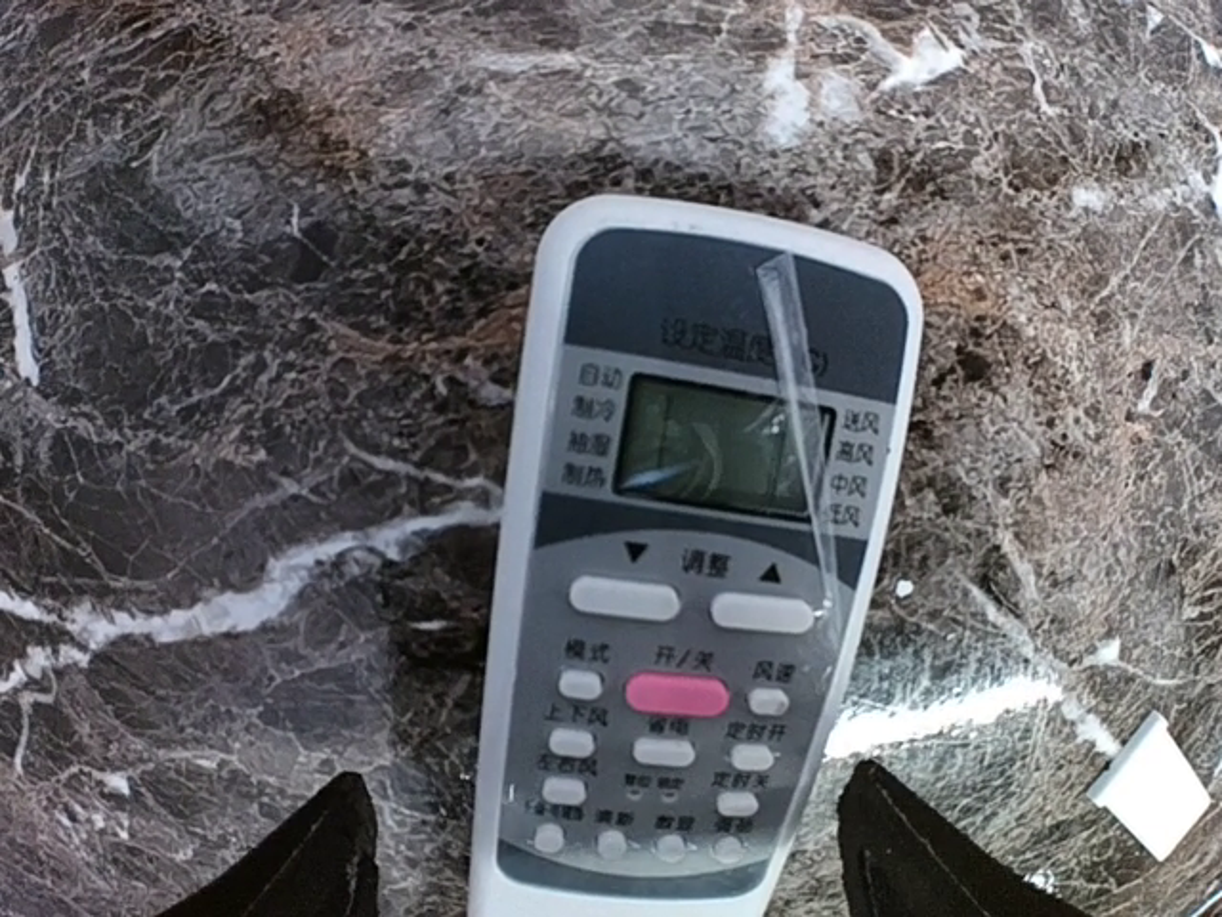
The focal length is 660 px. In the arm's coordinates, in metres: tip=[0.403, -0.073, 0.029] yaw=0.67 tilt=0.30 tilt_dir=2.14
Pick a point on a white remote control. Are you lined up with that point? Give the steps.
White remote control: at (669, 658)
Going straight down, the gripper lands at: (610, 808)
Error right in the image ≈ 0.009 m
Error up in the image ≈ 0.027 m
Image right, in the arm's axes = (cos(yaw), sin(yaw)) = (cos(0.67), sin(0.67)) = (0.784, 0.621)
Image up, in the arm's axes = (-sin(yaw), cos(yaw)) = (-0.621, 0.784)
Move = error right × image right + error up × image up = 0.009 × (0.784, 0.621) + 0.027 × (-0.621, 0.784) = (-0.010, 0.027) m
Goal = tip + move = (0.403, -0.073) + (-0.010, 0.027) = (0.393, -0.046) m
Length of the move = √((-0.010)² + 0.027²) = 0.029 m
Lined up (within 0.02 m)? 0.029 ≥ 0.02, so no
